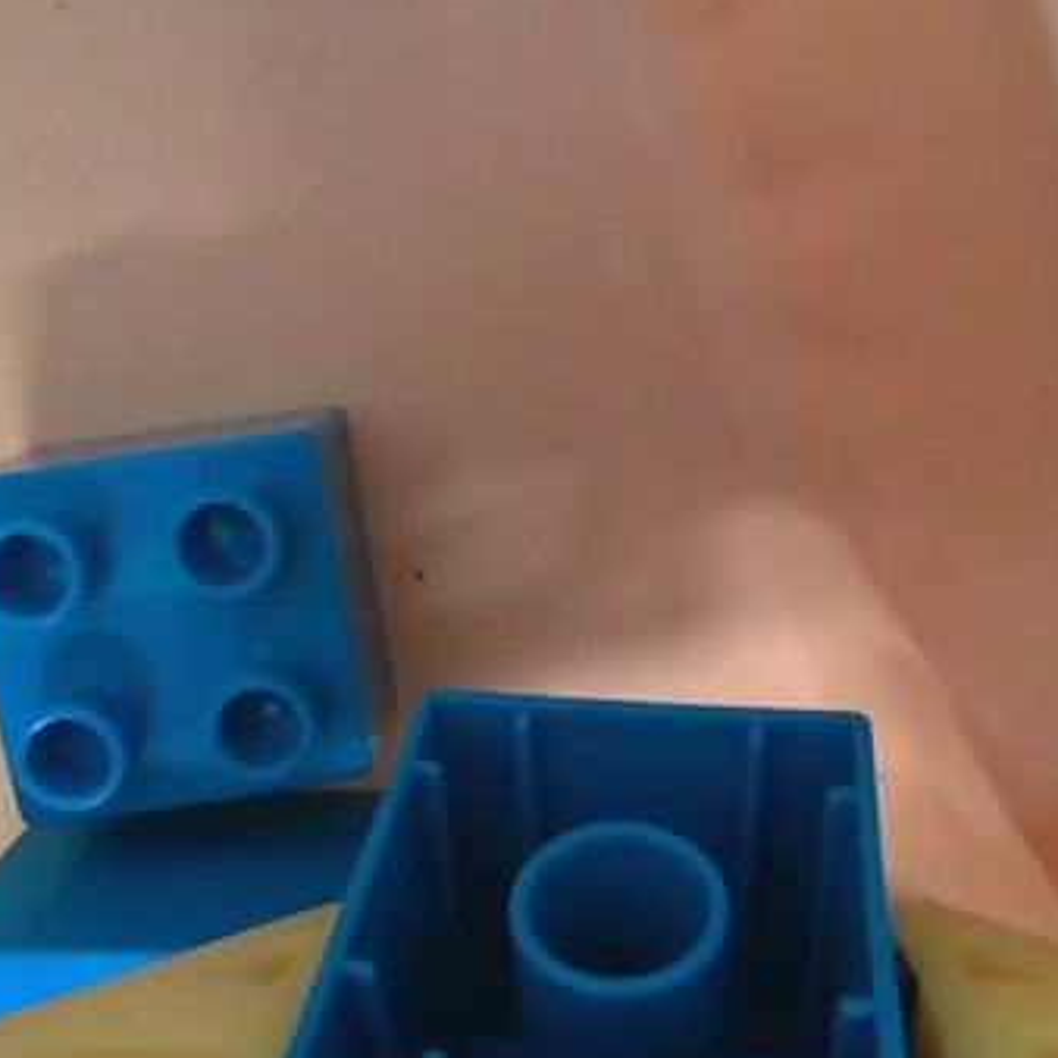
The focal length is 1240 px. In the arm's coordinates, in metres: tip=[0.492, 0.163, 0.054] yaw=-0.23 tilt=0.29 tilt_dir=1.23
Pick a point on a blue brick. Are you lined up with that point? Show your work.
Blue brick: at (596, 940)
Where the gripper would land: (631, 963)
Error right in the picture ≈ -0.002 m
Error up in the picture ≈ 0.005 m
Picture right, in the arm's axes = (cos(yaw), sin(yaw)) = (cos(-0.23), sin(-0.23)) = (0.974, -0.228)
Picture up, in the arm's axes = (-sin(yaw), cos(yaw)) = (0.228, 0.974)
Move = error right × picture right + error up × picture up = -0.002 × (0.974, -0.228) + 0.005 × (0.228, 0.974) = (-0.001, 0.005) m
Target = tip + move = (0.492, 0.163) + (-0.001, 0.005) = (0.491, 0.168) m
Distance to move = √((-0.001)² + 0.005²) = 0.005 m
Lined up (within 0.02 m)? 0.005 < 0.02, so yes
